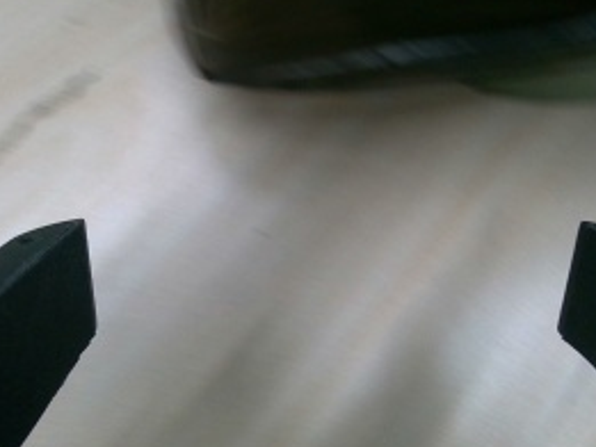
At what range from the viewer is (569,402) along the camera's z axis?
13.2 centimetres

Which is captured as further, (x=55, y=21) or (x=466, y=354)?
(x=55, y=21)

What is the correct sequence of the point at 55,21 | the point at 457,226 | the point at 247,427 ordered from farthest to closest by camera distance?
the point at 55,21 → the point at 457,226 → the point at 247,427

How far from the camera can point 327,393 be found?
13.0 cm

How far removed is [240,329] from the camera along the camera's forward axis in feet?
0.444

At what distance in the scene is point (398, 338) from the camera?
13.6cm

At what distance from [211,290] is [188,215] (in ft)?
0.079

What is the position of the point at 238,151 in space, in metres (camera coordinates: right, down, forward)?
(-0.019, -0.023, 0.154)

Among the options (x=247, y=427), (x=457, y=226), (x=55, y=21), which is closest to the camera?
(x=247, y=427)

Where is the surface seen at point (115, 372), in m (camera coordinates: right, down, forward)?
(-0.048, 0.039, 0.130)

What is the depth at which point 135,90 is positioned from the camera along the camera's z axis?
16.1cm

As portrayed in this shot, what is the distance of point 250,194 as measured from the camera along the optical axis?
149mm

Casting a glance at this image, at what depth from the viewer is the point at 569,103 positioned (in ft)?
0.541

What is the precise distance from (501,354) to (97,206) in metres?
0.122

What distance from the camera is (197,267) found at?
141 millimetres

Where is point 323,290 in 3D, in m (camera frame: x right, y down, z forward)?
(0.007, 0.019, 0.140)

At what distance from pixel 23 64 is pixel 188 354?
0.376ft

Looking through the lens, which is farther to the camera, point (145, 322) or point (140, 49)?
point (140, 49)

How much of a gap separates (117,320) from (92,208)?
0.115 feet

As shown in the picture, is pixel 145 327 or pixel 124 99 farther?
pixel 124 99

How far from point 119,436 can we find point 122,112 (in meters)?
0.097

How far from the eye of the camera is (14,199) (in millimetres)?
146

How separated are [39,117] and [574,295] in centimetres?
15.6
